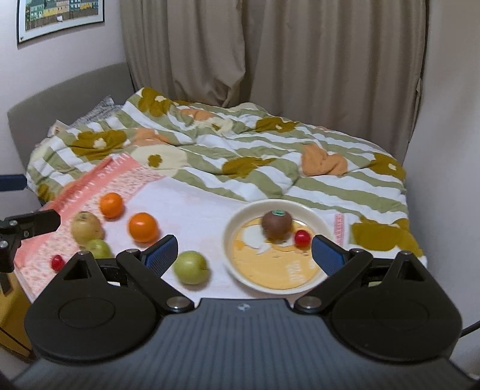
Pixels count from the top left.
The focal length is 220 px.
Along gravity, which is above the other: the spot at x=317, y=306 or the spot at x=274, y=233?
The spot at x=317, y=306.

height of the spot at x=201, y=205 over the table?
0.0 inches.

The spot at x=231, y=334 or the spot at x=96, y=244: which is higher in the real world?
The spot at x=231, y=334.

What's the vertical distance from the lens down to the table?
12.6 inches.

